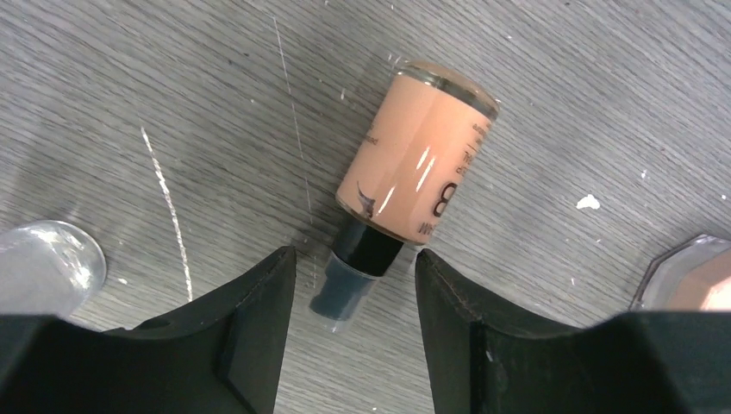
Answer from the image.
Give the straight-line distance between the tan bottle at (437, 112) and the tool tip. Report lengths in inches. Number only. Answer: 2.6
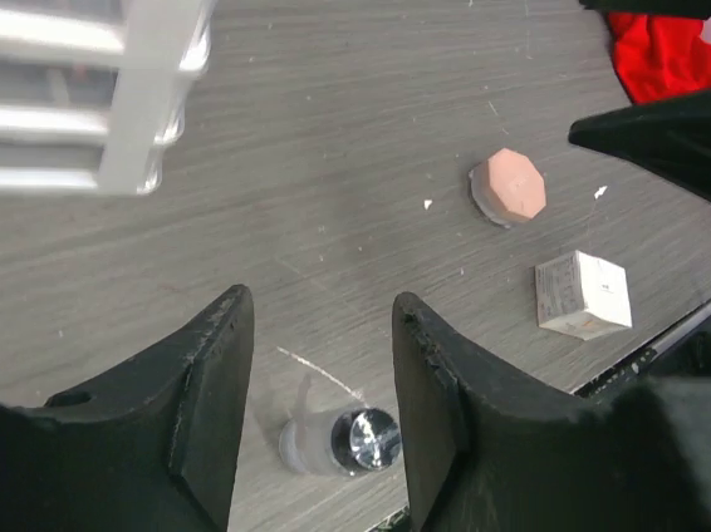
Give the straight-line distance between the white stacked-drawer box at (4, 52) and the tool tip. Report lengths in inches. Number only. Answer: 6.4
